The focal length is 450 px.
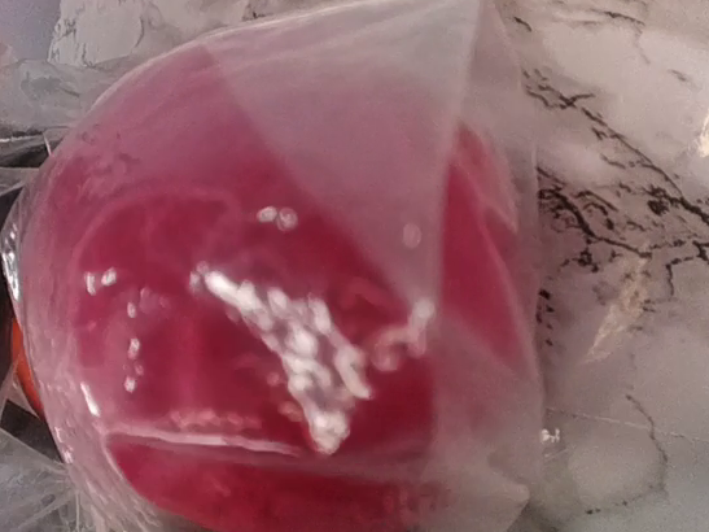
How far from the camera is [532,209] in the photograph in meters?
0.080

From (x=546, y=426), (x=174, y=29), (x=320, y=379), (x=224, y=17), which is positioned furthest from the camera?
(x=174, y=29)

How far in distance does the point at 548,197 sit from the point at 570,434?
0.047 meters

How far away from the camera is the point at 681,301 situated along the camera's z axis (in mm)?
63

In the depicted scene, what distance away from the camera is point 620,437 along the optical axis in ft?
0.233

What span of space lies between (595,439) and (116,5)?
34.3 cm

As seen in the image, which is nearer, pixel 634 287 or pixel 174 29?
pixel 634 287

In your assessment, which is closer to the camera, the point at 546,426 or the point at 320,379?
the point at 320,379

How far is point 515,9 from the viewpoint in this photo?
0.077 meters

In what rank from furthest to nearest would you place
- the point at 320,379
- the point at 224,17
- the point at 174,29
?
the point at 174,29
the point at 224,17
the point at 320,379

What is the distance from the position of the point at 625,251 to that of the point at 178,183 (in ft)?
0.248

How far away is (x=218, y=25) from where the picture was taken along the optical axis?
0.490 ft

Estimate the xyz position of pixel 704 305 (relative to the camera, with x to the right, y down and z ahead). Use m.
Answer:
(0.060, 0.007, 0.060)

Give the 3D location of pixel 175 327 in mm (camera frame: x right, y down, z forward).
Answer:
(-25, 9, 60)

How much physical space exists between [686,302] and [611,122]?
0.113 feet

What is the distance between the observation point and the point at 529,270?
8.0 centimetres

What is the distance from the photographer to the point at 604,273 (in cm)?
7.2

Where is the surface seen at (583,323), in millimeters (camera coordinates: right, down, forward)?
(43, 11, 75)

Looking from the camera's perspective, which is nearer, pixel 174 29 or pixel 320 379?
pixel 320 379

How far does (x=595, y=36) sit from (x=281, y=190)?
0.064m

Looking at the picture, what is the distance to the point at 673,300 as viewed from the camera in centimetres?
6.4

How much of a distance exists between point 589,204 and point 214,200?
0.064 m

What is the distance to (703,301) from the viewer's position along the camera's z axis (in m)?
0.060
